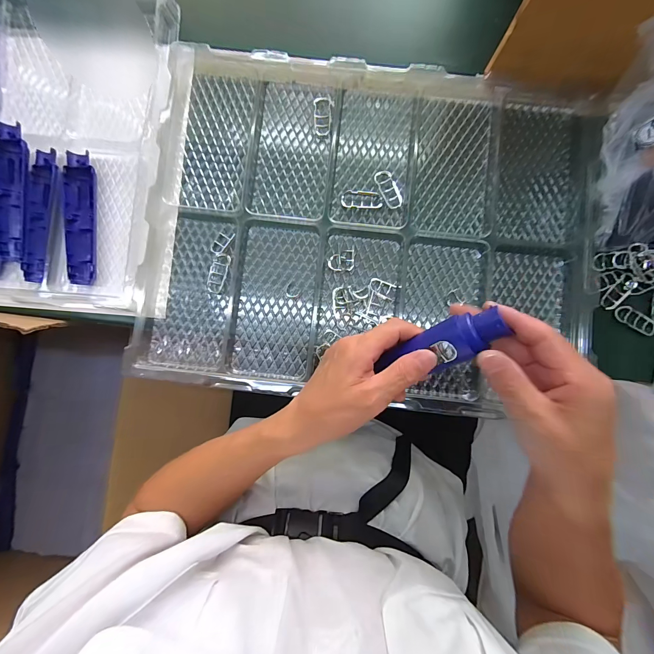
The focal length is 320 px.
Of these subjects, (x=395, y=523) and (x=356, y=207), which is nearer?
(x=395, y=523)

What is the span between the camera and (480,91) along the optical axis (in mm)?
420

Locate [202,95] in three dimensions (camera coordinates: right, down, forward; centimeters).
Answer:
(-16.9, -31.5, 42.9)

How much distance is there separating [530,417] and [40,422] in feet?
3.146

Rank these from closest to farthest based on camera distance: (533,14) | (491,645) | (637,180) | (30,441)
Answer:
(491,645)
(533,14)
(637,180)
(30,441)

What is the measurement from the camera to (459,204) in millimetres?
414

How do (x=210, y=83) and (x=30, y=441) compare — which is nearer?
(x=210, y=83)

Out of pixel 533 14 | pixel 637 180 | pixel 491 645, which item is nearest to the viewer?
pixel 491 645

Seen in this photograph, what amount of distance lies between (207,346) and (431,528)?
1.221ft

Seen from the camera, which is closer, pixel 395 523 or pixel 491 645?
pixel 491 645

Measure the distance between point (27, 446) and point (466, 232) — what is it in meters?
0.991

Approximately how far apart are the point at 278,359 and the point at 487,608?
2.266 ft

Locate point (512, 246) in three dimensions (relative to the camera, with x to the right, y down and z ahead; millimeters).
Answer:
(241, -104, 408)

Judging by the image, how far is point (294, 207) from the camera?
41.7 centimetres

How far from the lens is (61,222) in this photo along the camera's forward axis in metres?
0.400

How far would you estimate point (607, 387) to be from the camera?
215mm

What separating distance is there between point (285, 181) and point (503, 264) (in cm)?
30.6

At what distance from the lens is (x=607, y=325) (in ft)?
1.331

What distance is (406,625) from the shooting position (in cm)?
25.4

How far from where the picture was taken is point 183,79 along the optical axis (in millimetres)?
417

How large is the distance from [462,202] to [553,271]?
0.146m

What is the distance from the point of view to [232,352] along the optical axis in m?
0.399

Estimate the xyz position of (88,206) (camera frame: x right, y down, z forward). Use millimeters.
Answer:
(-310, -156, 409)
